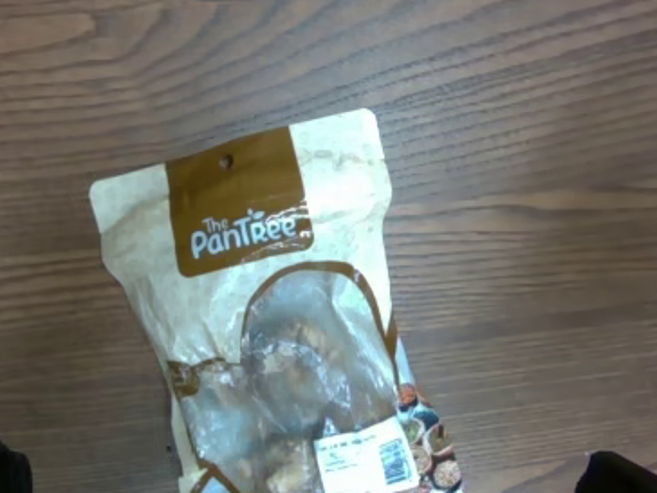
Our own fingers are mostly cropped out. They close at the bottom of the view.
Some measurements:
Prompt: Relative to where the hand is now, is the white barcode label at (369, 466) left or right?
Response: Right, I think.

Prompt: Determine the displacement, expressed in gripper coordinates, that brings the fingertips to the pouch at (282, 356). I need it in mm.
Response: You'd move 9 mm left, 102 mm down and 179 mm forward.

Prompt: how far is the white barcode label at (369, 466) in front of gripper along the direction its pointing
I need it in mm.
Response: About 155 mm.

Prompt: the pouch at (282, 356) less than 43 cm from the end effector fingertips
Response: Yes.

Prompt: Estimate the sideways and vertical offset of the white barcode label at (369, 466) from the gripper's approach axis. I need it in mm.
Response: Shift 36 mm right and 153 mm down.

